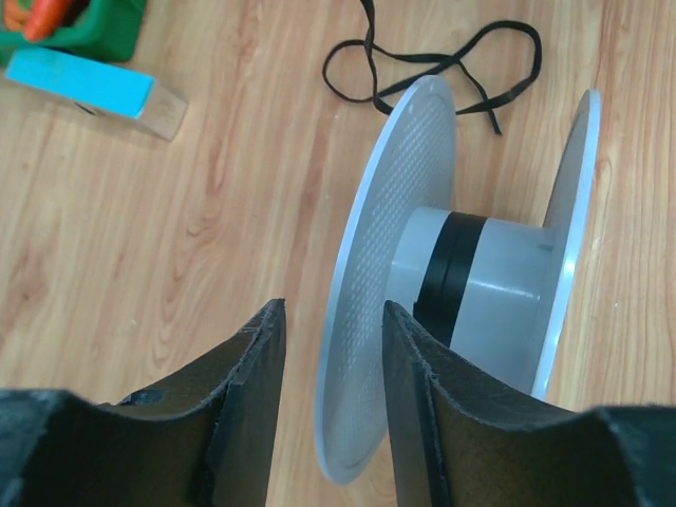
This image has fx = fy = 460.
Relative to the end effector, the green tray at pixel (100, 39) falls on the left.
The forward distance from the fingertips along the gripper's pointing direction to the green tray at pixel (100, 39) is 13.6 inches.
